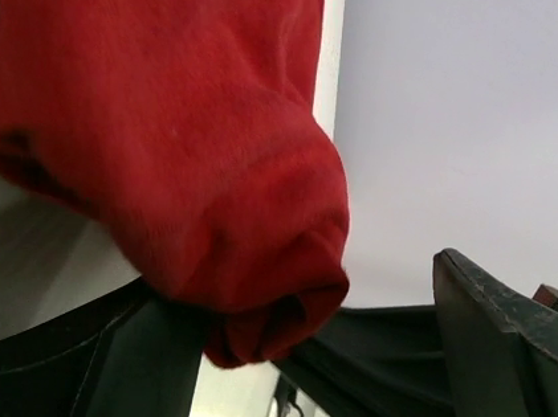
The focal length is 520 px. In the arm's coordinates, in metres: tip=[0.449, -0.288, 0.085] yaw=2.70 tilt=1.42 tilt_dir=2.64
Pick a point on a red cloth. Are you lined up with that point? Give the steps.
Red cloth: at (130, 13)
Going straight down, the gripper lands at: (102, 222)
Offset right in the image: about 0.000 m
Offset up in the image: about 0.076 m
Image right, in the arm's axes = (cos(yaw), sin(yaw)) = (cos(2.70), sin(2.70)) = (-0.904, 0.427)
Image up, in the arm's axes = (-sin(yaw), cos(yaw)) = (-0.427, -0.904)
Move = offset right * image right + offset up * image up = 0.000 * (-0.904, 0.427) + 0.076 * (-0.427, -0.904) = (-0.032, -0.069) m
Target = tip + move = (0.449, -0.288) + (-0.032, -0.069) = (0.417, -0.357) m
Length of the move = sqrt((-0.032)^2 + (-0.069)^2) = 0.076 m
Lined up (within 0.02 m)? 0.076 >= 0.02, so no
